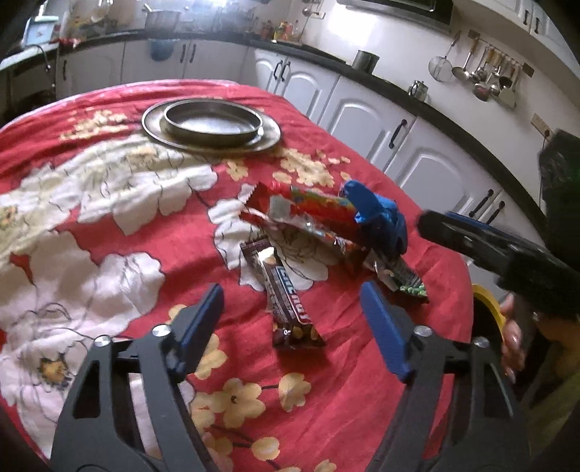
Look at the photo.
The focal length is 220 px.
- For my depth test, please say which of the brown candy bar wrapper at 286,293 and pixel 226,402 is the farther object.
- The brown candy bar wrapper at 286,293.
- Give me the depth of pixel 439,106. (in millimeters)
- 907 millimeters.
- Which one is more in the foreground, the green snack packet or pixel 131,327?
- Pixel 131,327.
- Say the depth of the red snack wrapper at 315,214. (in millimeters)
- 190 millimeters.
